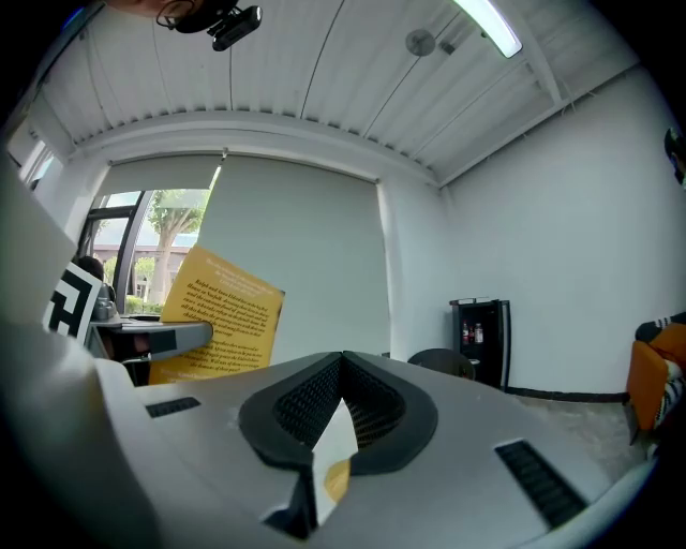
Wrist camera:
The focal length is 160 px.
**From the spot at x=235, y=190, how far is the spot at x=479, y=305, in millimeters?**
about 2421 mm

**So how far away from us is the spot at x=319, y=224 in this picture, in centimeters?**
about 141.6 cm

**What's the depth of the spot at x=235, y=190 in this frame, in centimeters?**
about 118.1 cm

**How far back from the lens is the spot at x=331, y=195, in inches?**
about 60.2 in

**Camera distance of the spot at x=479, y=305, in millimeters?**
about 1202 mm

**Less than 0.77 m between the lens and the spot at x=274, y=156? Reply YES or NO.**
NO

